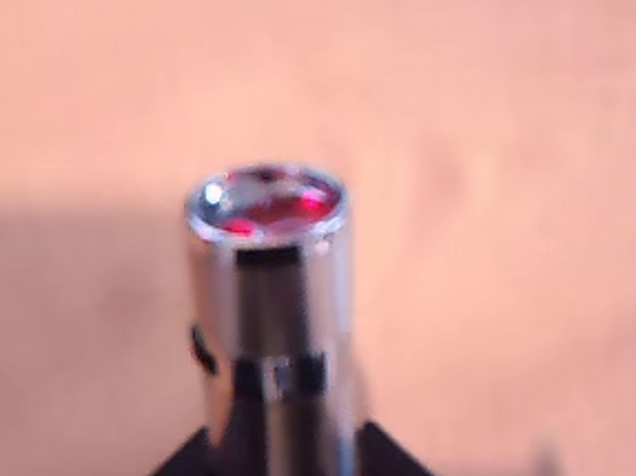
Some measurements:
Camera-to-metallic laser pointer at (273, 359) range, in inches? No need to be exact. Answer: ~4 inches.
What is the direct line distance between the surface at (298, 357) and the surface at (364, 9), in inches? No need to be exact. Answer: ~5 inches.
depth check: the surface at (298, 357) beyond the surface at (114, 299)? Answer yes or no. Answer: No.
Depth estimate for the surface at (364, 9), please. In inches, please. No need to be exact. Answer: ~9 inches.
